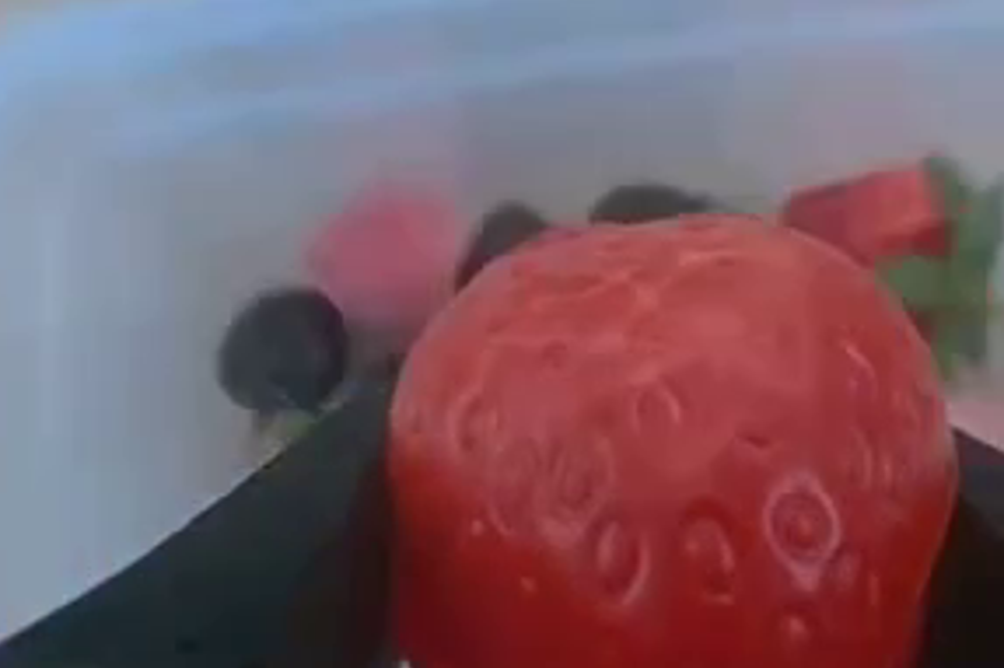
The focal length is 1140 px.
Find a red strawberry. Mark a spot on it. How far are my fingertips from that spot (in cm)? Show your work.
Where the fingertips would meet: at (621, 477), depth: about 10.9 cm
Red strawberry: at (666, 543), depth: about 7.6 cm
Forward = object depth - fingertip depth = 7.6 - 10.9 = -3.3 cm
Right of the fingertips: about 0.0 cm
Down from the fingertips: about -0.1 cm
Distance = sqrt(forward^2 + right^2 + down^2) = sqrt((-3.3)^2 + 0.0^2 + (-0.1)^2) = 3.3 cm
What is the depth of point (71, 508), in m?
0.229
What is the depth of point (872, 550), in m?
0.077
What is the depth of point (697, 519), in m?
0.076
